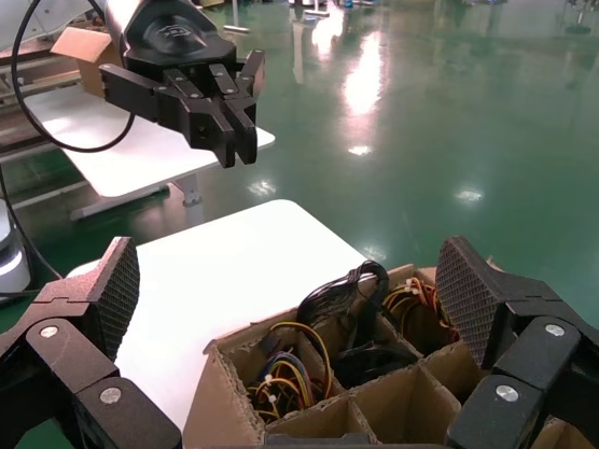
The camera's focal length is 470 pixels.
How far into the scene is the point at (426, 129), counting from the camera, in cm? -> 278.2 cm.
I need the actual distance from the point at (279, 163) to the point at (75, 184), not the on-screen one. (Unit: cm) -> 105.3 cm.
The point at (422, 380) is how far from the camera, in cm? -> 45.5 cm.
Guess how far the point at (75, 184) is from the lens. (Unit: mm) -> 2279 mm.
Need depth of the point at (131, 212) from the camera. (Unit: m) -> 2.204 m.
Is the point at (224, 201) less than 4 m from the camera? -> Yes.
